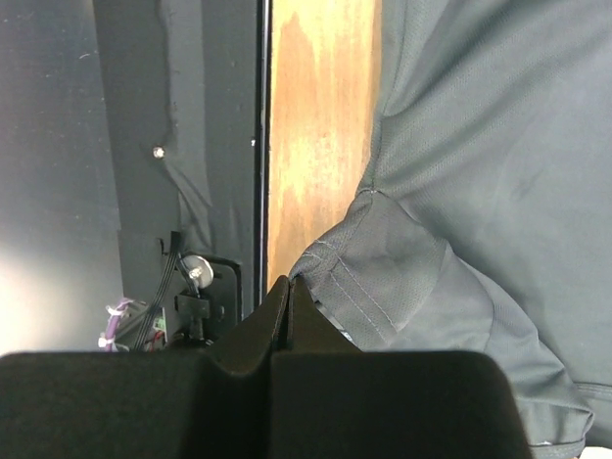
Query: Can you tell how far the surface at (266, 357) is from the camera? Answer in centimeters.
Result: 7.2
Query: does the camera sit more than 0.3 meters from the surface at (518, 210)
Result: no
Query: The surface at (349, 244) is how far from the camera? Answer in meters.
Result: 0.164
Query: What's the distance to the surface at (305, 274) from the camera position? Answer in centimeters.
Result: 15.6
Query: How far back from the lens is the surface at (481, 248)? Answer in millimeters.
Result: 247
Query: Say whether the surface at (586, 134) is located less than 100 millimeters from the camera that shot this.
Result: no
